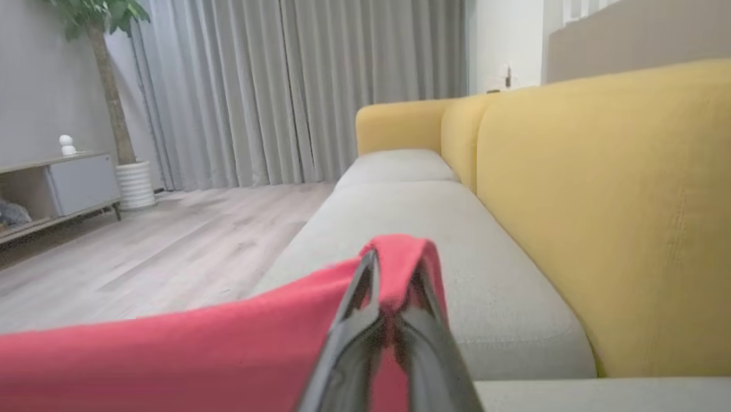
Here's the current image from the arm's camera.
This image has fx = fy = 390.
- distance camera the spot at pixel (331, 80)
Tell me briefly.
- About 11.5 ft from the camera.
- depth of the spot at pixel (395, 12)
Tell me briefly.
- Estimated at 11.0 ft.
- Depth reading at the spot at pixel (312, 84)? Tell me briefly.
- 11.6 ft, roughly.
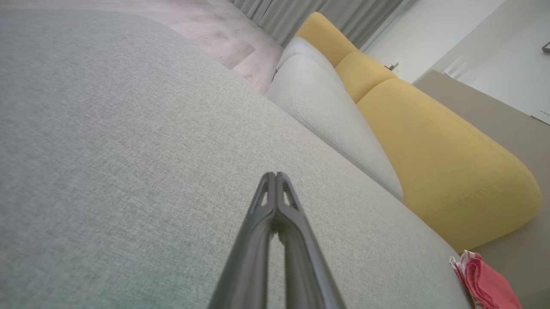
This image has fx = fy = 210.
- distance camera the spot at pixel (128, 149)
Tell me briefly.
- About 0.5 ft from the camera.
- depth of the spot at pixel (60, 261)
Tell me briefly.
- Estimated at 0.3 ft.
- Depth reading at the spot at pixel (502, 162)? Tell me briefly.
- 2.1 ft, roughly.
